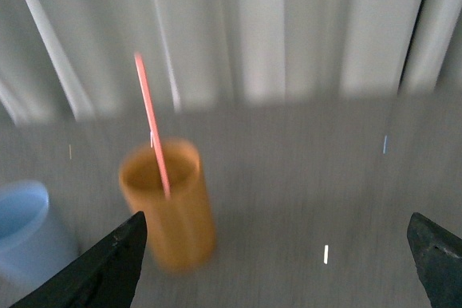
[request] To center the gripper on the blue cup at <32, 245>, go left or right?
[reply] left
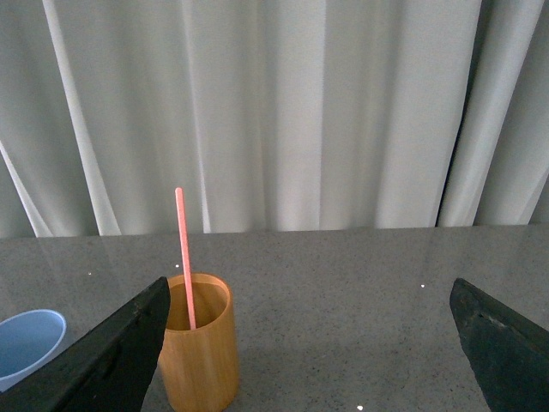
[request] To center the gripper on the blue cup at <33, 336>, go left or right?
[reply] left
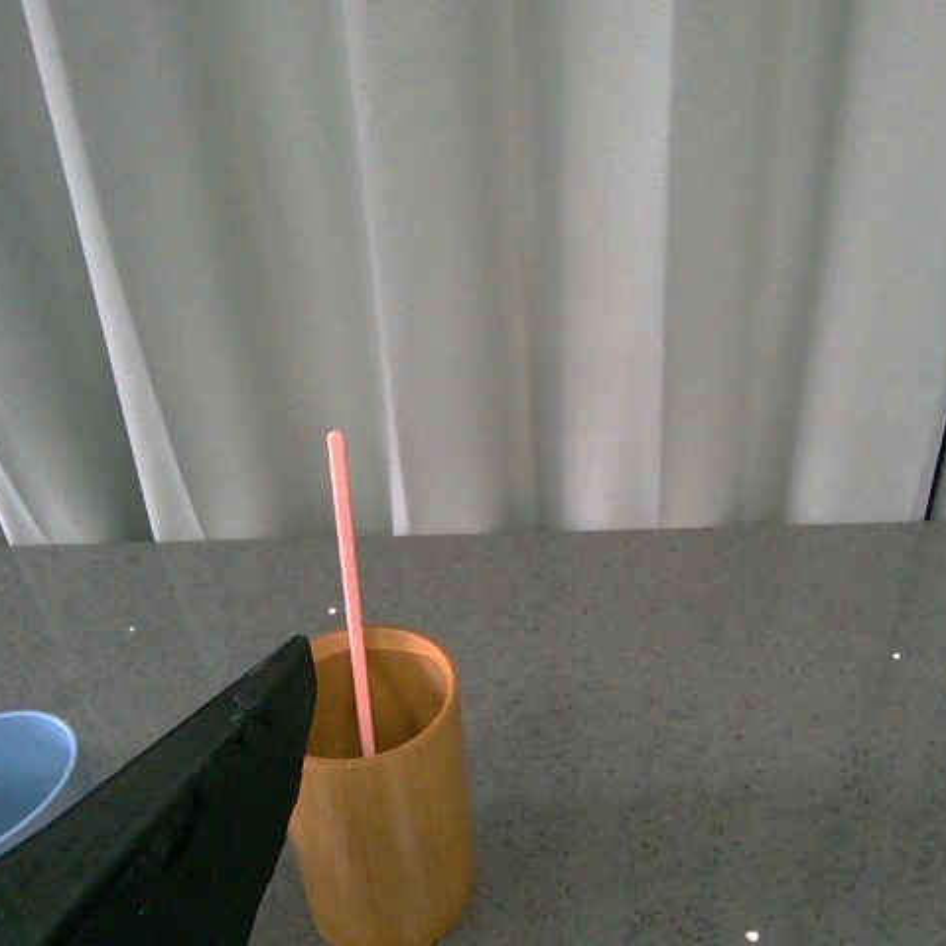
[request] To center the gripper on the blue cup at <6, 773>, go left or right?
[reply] left
